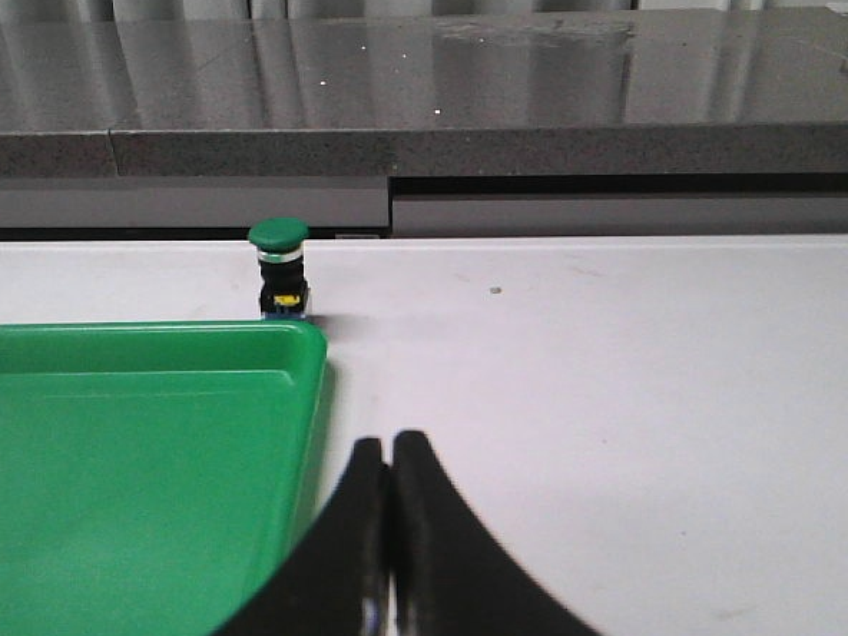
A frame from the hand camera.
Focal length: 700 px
Q: Within the frame, could more equal-width items be lined up side by side to the right of the green tray near (118, 463) than to its left? Format: JSON
A: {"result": "yes"}
Q: Does dragging the round green cap near (280, 234) rightward take it away from the middle of the image? Format: JSON
A: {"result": "no"}
Q: Suppose a check flags an error unless the round green cap near (280, 234) sits left of the gripper from the camera's view. Would the check pass? Format: JSON
A: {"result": "yes"}
Q: Which way should the gripper drift, left or right, to bump into the green tray near (118, 463)? Format: JSON
A: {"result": "left"}
